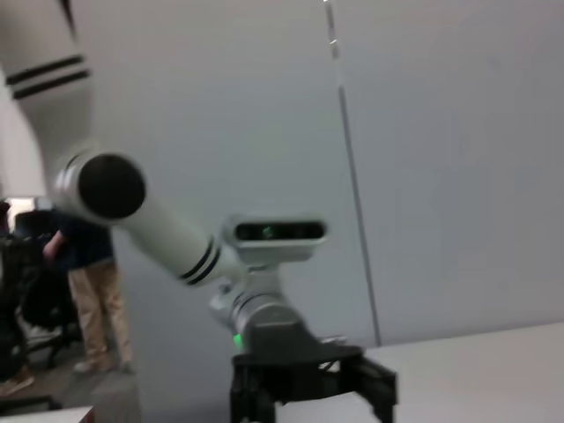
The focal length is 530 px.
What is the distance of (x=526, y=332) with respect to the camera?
81.1cm

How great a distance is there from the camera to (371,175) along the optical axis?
84.8 centimetres

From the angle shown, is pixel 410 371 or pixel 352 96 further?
pixel 352 96

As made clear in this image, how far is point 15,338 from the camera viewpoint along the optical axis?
7.921ft

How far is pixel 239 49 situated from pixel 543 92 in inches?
18.73

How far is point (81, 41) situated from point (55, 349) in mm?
2437

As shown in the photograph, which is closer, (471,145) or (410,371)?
(410,371)

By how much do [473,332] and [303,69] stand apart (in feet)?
1.623

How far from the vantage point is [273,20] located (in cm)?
84.2

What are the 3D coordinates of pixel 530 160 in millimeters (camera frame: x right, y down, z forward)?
(376, -81, 836)

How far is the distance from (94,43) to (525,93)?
0.677 m

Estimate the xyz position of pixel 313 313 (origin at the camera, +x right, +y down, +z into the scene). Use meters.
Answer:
(0.041, 0.162, 0.858)

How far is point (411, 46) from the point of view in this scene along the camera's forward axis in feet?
2.743

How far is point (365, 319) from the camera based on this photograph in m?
0.856

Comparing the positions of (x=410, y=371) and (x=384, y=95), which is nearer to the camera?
(x=410, y=371)

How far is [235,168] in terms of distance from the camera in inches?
33.62

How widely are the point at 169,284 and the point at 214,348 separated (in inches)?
4.99

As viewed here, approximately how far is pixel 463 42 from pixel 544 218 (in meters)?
0.301

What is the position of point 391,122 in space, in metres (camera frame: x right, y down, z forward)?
(0.164, -0.142, 0.843)

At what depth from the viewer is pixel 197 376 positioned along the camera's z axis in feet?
2.842

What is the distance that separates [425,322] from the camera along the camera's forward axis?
0.855 meters
